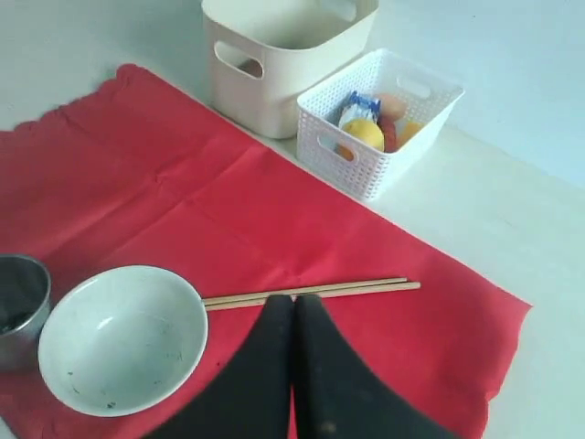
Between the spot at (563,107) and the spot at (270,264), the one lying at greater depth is the spot at (563,107).
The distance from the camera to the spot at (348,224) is 53.5 cm.
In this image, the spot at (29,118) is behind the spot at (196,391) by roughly 22.0 cm.
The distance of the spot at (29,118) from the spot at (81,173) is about 14.1 cm.
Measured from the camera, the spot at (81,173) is 54.7 cm away.
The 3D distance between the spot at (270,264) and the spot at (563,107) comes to 44.1 cm.
